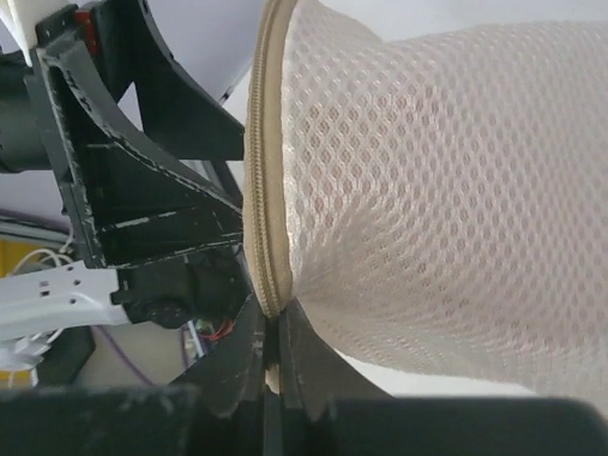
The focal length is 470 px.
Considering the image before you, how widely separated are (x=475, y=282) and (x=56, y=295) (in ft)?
1.304

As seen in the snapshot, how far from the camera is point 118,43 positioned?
25.7cm

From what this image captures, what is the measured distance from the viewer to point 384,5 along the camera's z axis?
49.5 cm

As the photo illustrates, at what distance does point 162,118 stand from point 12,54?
89 millimetres

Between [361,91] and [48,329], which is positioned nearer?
[361,91]

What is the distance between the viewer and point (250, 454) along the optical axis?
0.050 m

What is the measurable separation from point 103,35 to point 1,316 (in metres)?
0.299

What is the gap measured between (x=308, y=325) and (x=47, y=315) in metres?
0.393

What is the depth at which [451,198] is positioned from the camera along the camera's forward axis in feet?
0.446

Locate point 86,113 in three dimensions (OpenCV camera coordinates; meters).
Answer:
(-0.087, -0.046, 0.184)

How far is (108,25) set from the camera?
0.244 meters

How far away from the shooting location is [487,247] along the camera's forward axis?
138mm

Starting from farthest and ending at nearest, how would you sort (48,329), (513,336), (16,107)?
(48,329) → (16,107) → (513,336)

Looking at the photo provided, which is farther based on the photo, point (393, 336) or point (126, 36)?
point (126, 36)

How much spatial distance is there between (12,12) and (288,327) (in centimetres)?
17.2

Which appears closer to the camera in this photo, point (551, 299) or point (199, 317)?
point (551, 299)

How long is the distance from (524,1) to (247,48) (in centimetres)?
39.2

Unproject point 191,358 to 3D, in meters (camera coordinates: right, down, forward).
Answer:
(-0.144, 0.167, 0.585)

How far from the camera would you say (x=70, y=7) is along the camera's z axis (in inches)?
8.77

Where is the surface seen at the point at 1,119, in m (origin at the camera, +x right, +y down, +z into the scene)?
(-0.143, -0.051, 0.214)

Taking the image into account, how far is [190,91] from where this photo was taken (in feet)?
0.942

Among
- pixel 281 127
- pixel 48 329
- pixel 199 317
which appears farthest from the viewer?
pixel 199 317

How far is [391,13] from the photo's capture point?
0.486 metres
